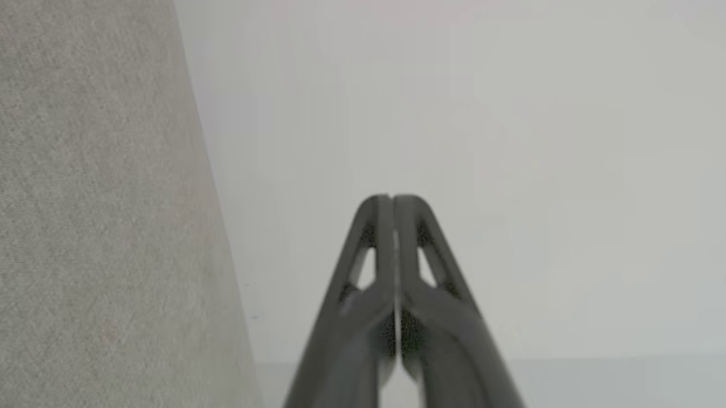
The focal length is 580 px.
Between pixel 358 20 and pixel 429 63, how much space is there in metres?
0.084

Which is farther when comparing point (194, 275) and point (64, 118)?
point (194, 275)

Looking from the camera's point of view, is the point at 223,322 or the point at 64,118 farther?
the point at 223,322

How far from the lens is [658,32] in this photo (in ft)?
1.694

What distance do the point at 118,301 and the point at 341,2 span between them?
0.357 metres

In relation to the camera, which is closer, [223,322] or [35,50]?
[35,50]

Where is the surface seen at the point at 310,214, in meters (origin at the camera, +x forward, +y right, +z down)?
(0.716, -0.063, 0.012)

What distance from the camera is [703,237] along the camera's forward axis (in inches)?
25.71

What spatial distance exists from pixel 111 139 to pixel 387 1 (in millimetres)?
333

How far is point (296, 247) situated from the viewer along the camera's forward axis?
75.5 cm

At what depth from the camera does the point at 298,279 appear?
2.556 feet

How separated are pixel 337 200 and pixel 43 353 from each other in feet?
1.540

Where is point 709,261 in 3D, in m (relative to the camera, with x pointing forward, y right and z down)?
(0.673, 0.409, 0.069)

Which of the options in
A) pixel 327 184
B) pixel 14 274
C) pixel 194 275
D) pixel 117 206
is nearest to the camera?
pixel 14 274

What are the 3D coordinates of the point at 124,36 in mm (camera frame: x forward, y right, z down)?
(296, -123, -86)

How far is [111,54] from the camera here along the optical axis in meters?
0.284

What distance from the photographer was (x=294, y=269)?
30.50 inches

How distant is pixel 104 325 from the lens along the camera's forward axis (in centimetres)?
28.4

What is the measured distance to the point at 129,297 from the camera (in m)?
0.305

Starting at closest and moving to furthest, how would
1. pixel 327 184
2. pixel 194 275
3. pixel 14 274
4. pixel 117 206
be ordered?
pixel 14 274, pixel 117 206, pixel 194 275, pixel 327 184

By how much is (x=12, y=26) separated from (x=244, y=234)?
53.6 centimetres

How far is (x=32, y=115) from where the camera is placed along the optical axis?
22.7 cm

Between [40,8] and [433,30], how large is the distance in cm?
39.0
